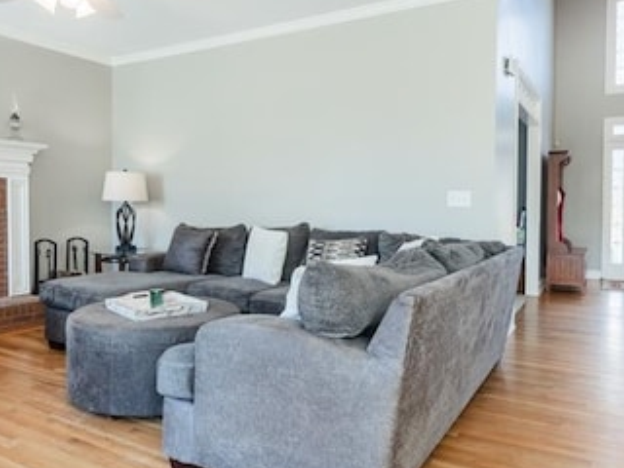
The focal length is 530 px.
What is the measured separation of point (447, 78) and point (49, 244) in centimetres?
396

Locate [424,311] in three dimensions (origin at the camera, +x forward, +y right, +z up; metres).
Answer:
(1.66, 0.34, -0.23)

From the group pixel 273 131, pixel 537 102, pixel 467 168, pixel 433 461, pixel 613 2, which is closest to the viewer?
pixel 433 461

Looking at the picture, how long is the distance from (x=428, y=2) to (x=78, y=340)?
11.1 feet

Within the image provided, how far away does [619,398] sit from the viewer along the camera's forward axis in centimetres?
303

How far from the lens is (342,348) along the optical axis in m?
1.71

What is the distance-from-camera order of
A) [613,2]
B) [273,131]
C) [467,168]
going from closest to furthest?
1. [467,168]
2. [273,131]
3. [613,2]

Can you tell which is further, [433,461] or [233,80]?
[233,80]

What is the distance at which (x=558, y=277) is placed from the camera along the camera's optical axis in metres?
6.76

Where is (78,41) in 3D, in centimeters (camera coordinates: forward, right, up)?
(499, -230, 189)

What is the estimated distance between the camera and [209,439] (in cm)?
195

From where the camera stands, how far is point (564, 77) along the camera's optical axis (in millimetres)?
7893

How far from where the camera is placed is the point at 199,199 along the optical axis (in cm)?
523

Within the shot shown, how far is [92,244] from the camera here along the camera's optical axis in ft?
18.0

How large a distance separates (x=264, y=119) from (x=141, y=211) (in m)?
1.83

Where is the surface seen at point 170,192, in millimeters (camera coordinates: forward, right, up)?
(5392, -1488, 443)

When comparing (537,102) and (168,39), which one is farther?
(537,102)

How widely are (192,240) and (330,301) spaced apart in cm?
295

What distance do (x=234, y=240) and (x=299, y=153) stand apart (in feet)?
3.20

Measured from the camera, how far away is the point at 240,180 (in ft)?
16.3

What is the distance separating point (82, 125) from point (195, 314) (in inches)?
137

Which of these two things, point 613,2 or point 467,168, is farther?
point 613,2

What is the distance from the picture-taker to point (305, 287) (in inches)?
67.9
